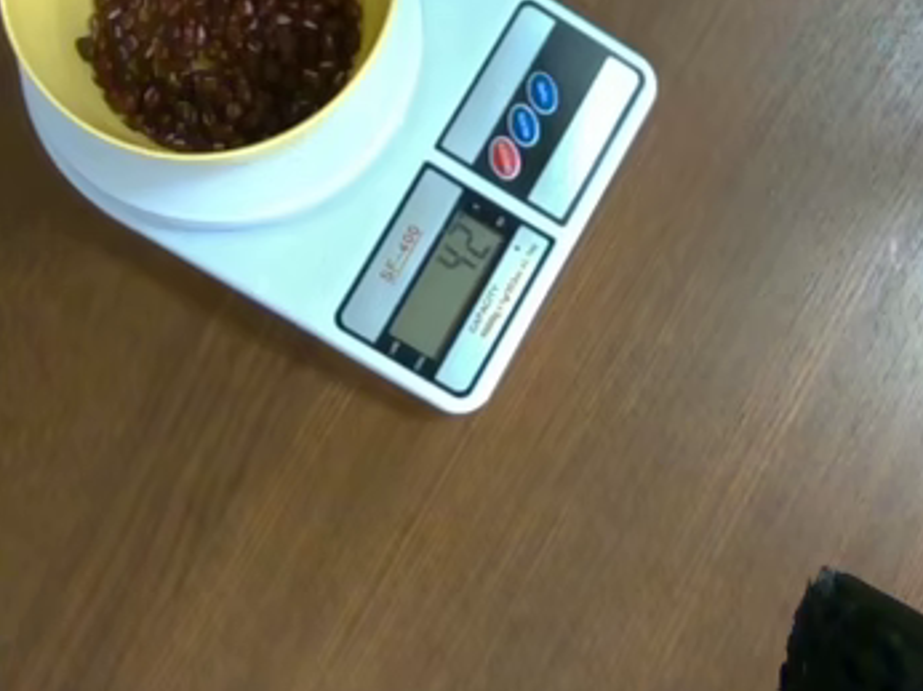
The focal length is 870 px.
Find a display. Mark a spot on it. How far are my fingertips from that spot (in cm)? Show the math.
Where the fingertips would meet: at (395, 612), depth ≈ 9.5 cm
Display: at (465, 254), depth ≈ 31.4 cm
Forward = object depth − fingertip depth = 31.4 − 9.5 = 21.9 cm
Right of the fingertips ≈ 2.3 cm
Down from the fingertips ≈ -5.2 cm
Distance = √(forward² + right² + down²) = √(21.9² + 2.3² + (-5.2)²) = 22.6 cm
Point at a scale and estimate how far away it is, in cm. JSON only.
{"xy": [393, 233], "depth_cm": 31.1}
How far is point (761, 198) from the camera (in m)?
0.34
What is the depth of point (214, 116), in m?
0.29
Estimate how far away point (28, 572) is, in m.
0.31
